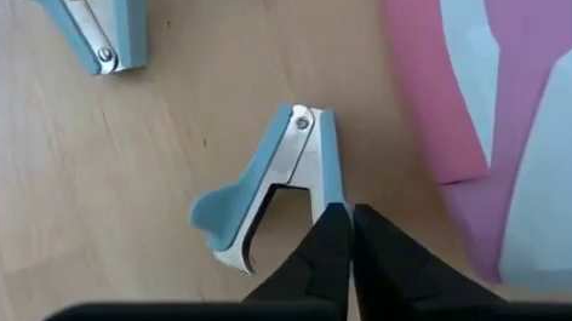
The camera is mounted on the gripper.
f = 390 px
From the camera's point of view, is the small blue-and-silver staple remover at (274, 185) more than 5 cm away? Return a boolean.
true
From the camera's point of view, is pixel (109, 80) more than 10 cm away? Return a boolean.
true
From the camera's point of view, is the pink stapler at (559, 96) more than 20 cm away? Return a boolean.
false
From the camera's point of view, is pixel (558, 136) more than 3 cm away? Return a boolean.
true
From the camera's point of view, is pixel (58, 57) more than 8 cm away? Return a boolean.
true
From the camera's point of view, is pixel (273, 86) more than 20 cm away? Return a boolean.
false
